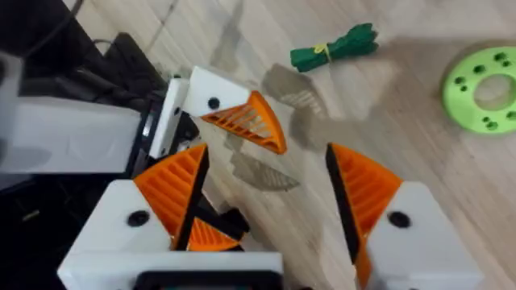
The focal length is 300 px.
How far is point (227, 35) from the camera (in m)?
0.404
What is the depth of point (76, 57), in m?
0.511
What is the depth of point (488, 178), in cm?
33.6
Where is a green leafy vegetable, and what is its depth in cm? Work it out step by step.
Position in the image: (334, 47)
Endpoints: (290, 59), (377, 35)
Span in pixels = √((377 - 290)² + (59 - 35)²) = 90 px
True span ≈ 9.9 cm
Distance = focal length · true span / span in pixels = 300 · 9.9 / 90 = 33.0 cm
